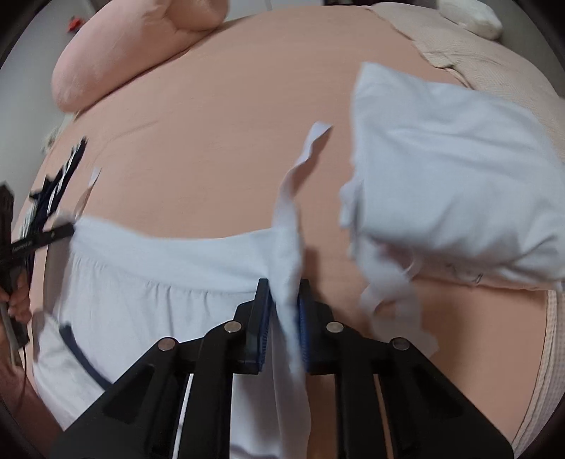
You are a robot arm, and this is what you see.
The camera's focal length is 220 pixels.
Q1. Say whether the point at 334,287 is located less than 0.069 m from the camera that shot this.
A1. No

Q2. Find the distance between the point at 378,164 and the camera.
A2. Roughly 0.073 m.

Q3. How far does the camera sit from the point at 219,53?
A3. I'd estimate 0.331 m.

